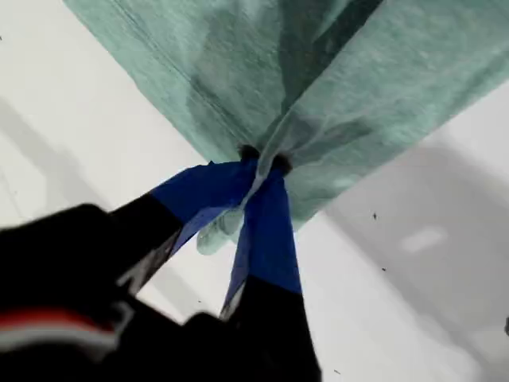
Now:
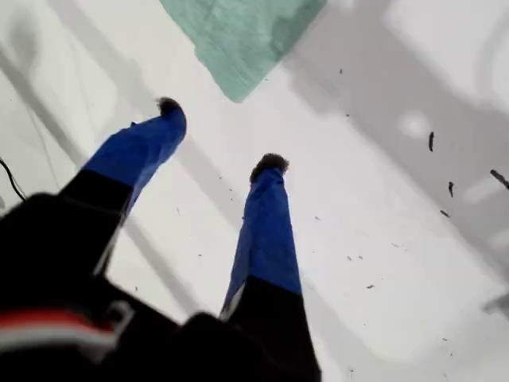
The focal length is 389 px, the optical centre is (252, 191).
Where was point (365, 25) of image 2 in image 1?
[378, 182]
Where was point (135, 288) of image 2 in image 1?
hidden
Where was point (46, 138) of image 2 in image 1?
out of view
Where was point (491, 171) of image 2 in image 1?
out of view
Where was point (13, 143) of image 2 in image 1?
out of view
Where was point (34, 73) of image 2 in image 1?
out of view
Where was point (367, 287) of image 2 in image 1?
out of view
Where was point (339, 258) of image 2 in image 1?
out of view
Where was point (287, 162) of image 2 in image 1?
hidden
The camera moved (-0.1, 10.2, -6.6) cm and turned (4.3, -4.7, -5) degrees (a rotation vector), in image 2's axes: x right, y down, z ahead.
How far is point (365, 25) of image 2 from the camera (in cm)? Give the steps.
Same point in image 1: (378, 182)
Lens distortion: small
With the camera's turn undone = (378, 182) rotated by (-4.3, 4.7, 5) degrees = (414, 224)
Parallax in y = 224 - 25 = 199 px
Pixels from centre = 224 - 191 = 33 px
Depth = (focal length * move down - pixels from centre * move ahead) / parallax = (389 * 10.2 - 33 * (-6.6)) / 199 = (3967.8 - (-217.8)) / 199 = 4185.6 / 199 = 21.0 cm
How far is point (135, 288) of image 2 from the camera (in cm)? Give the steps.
Same point in image 1: hidden, so can't triangulate
Estimated depth ≈ 50.4 cm
